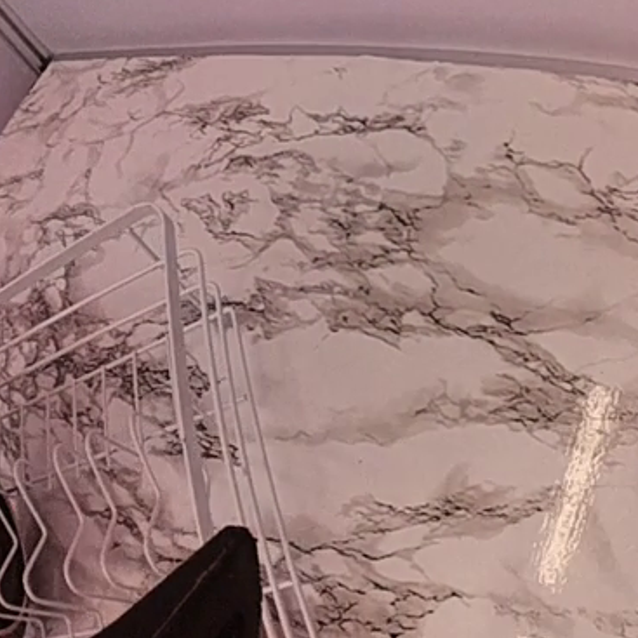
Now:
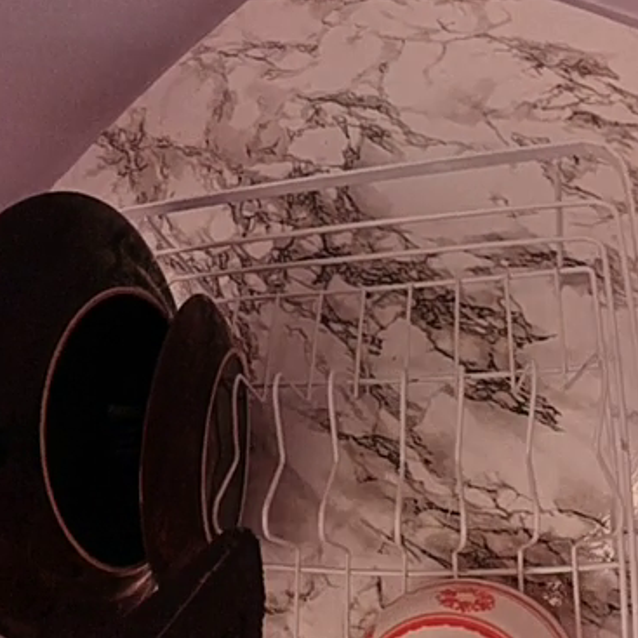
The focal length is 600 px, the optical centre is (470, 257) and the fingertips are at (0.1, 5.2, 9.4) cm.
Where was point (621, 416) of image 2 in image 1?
[288, 438]
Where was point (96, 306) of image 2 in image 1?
out of view
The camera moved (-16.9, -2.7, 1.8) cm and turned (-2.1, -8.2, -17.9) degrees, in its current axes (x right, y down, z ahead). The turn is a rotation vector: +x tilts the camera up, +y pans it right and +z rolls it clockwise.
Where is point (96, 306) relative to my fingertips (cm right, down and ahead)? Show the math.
Match in image 1: out of view, so can't triangulate
Estimated depth ~ 22.1 cm
Right of the camera ~ -15.9 cm
Down from the camera ~ 2.1 cm
Offset = (right, down, depth) - fingertips = (-15.9, 2.1, 22.1) - (0.1, 5.2, 9.4) = (-16.0, -3.1, 12.7) cm
Between the fingers? no
